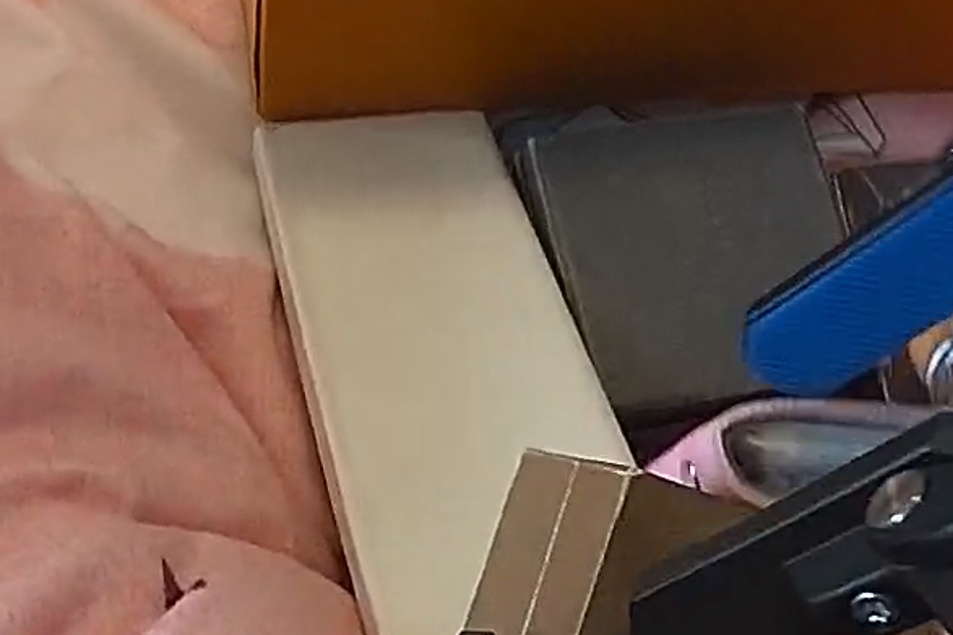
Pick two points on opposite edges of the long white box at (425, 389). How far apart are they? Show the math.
Real span ~ 6.1 cm
Edge pixels: (313, 419), (583, 348)
Apparent span = sqrt((583 - 313)**2 + (419 - 348)**2) = 279 px
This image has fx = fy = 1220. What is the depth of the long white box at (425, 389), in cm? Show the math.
Depth = focal length * real span / apparent span = 1220 * 6.1 / 279 = 26.7 cm
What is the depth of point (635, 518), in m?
0.147
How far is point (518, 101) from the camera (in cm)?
29.6
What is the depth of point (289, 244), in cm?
26.1
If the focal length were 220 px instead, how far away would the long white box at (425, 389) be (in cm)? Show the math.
Depth = focal length * real span / apparent span = 220 * 6.1 / 279 = 4.8 cm
